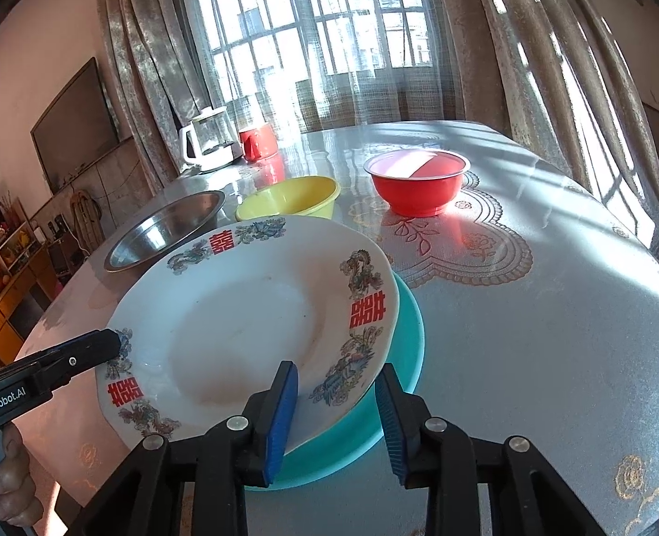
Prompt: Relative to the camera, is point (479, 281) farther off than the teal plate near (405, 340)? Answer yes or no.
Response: yes

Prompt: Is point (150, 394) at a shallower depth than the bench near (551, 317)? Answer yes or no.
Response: yes

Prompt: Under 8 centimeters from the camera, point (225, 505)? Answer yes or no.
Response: yes

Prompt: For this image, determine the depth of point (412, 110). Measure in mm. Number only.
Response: 983

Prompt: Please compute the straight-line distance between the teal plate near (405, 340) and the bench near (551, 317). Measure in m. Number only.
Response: 0.117

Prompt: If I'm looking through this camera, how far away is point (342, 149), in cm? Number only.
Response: 59.3

